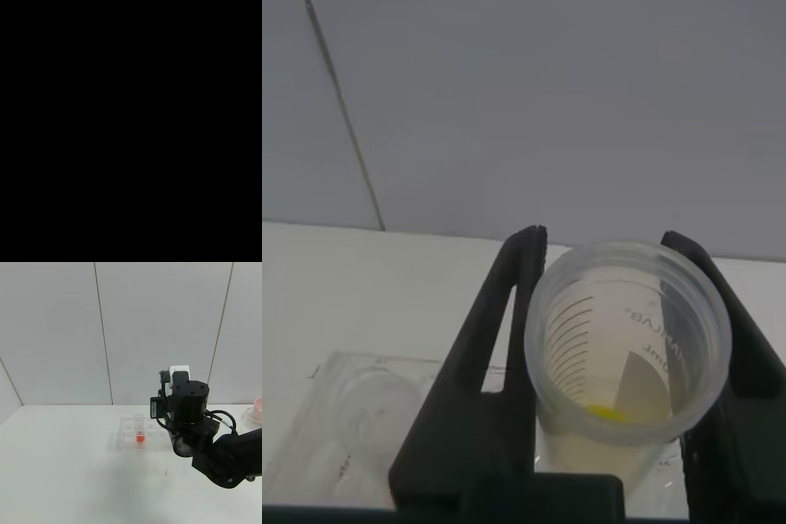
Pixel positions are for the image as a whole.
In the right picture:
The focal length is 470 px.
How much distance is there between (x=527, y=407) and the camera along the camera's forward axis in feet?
0.249

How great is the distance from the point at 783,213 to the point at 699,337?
1.063 feet

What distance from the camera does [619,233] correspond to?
1.313ft

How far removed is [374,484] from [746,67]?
1.121 ft

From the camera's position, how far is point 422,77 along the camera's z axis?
1.094 ft

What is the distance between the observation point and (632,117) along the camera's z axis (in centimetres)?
32.7

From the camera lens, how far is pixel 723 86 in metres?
0.301

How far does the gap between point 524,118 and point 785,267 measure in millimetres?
250

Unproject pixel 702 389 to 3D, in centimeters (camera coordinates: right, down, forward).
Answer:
(3.0, 2.1, 7.7)

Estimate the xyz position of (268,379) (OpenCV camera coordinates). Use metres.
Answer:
(-0.179, 0.083, 0.345)

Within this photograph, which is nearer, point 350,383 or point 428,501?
point 428,501

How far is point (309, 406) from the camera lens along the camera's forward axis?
0.326 metres

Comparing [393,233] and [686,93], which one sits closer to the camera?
[686,93]

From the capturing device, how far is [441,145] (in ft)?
1.213

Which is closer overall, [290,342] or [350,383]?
[350,383]

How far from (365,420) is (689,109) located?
30.0 centimetres

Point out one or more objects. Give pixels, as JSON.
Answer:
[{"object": "clear plastic tube rack", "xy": [361, 422]}]

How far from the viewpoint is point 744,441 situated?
6.7 centimetres
